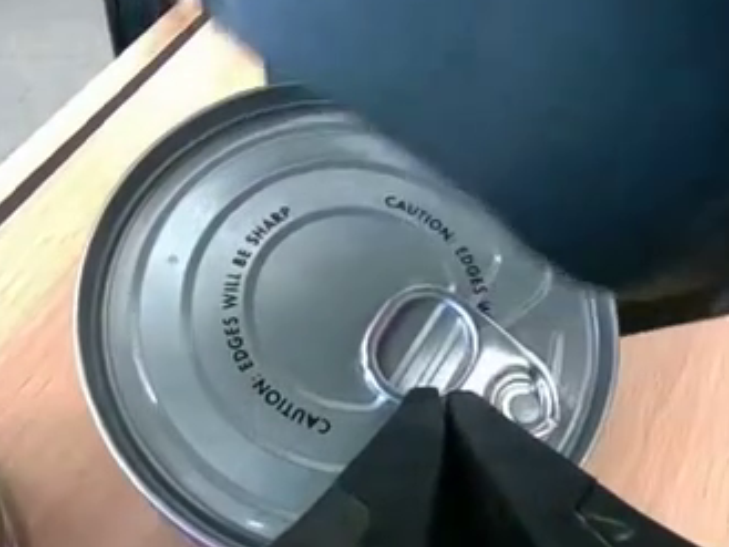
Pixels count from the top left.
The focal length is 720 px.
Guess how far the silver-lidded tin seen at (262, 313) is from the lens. Depth: 13.2 cm.
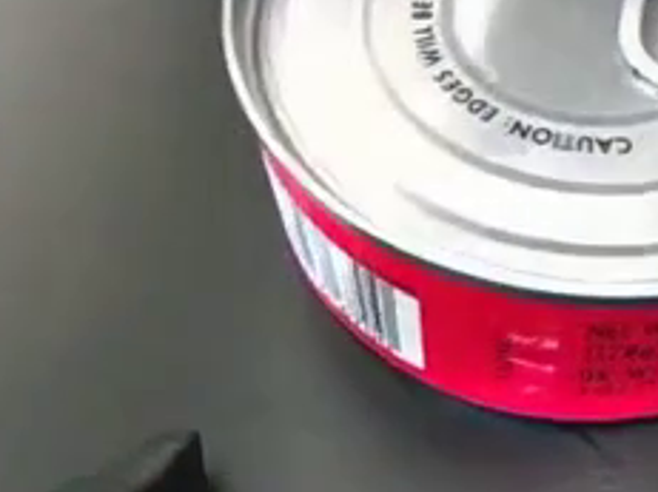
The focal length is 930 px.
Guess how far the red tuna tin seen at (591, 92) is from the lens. Depth: 9.6 cm.
